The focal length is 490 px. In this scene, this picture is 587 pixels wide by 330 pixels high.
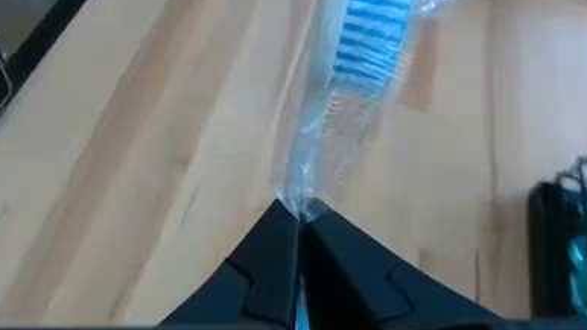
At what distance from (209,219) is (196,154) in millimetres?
52

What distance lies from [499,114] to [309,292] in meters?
0.41

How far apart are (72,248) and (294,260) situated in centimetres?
26.7

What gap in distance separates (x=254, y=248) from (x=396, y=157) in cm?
33.5

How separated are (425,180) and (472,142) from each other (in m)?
0.07

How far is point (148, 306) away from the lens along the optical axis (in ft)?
0.98

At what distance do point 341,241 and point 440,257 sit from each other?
0.30 m

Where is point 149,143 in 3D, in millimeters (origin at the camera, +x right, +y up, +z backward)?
(-105, 16, -352)

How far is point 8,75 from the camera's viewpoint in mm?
349

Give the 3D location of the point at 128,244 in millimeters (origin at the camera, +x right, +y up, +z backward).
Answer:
(-107, -51, -314)

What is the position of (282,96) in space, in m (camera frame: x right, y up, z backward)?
(-0.010, 0.057, -0.405)

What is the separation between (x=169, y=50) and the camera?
400 mm

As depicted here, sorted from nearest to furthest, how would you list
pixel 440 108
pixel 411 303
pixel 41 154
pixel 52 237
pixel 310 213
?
pixel 411 303 < pixel 310 213 < pixel 52 237 < pixel 41 154 < pixel 440 108

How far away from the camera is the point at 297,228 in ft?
0.29

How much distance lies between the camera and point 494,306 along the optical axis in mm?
358

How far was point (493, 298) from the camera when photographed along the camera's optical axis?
1.183 feet

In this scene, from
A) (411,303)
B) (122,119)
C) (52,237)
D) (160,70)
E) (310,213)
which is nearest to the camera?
(411,303)

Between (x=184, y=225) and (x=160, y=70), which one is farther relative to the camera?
(x=160, y=70)

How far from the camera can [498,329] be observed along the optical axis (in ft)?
0.12

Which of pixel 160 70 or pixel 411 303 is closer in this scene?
pixel 411 303

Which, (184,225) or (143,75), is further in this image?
(143,75)

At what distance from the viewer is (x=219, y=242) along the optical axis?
32.9 centimetres

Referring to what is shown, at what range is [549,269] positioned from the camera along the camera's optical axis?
1.202 ft
